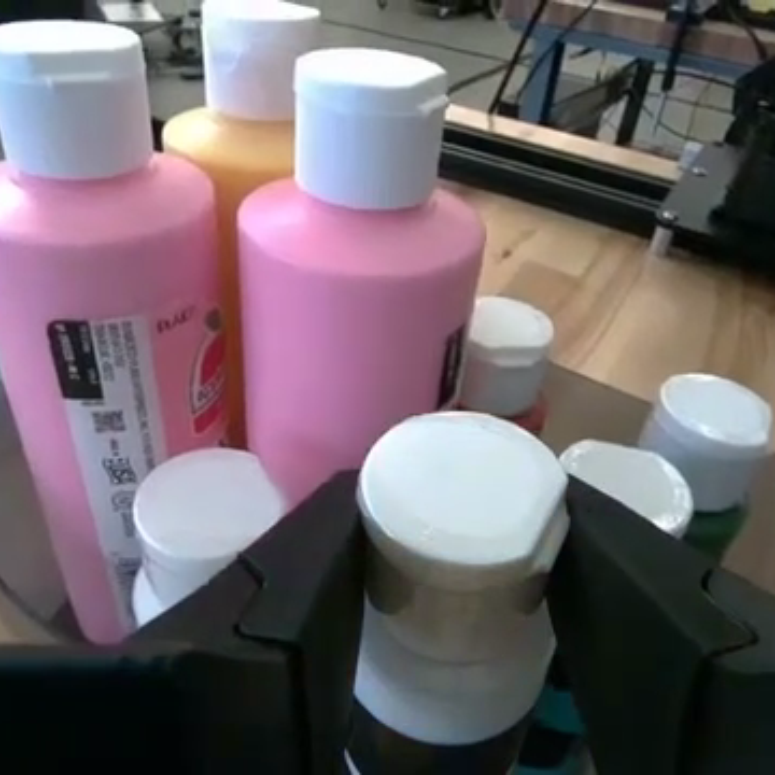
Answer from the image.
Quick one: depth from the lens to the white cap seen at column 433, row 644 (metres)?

0.091 m

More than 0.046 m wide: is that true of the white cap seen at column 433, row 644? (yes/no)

no

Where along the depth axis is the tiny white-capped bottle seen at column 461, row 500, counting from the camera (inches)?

3.4 in

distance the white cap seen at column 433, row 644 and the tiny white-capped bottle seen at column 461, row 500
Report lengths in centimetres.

2.0 cm

